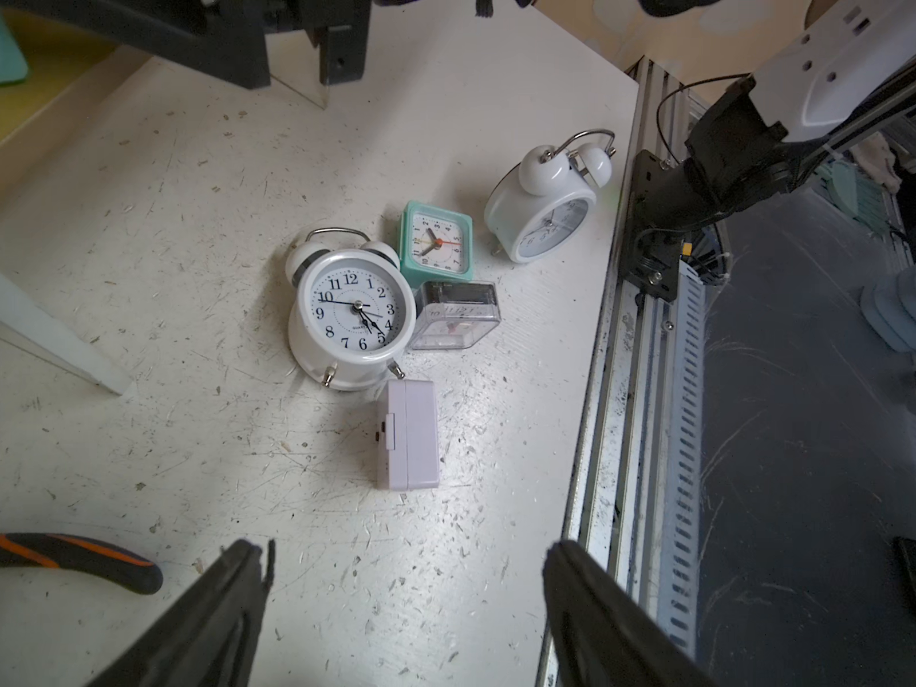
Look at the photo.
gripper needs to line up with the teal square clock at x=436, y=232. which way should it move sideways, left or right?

right

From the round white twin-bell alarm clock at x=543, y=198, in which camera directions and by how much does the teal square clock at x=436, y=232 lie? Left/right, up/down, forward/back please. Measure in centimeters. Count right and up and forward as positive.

-8.0, -1.7, 2.8

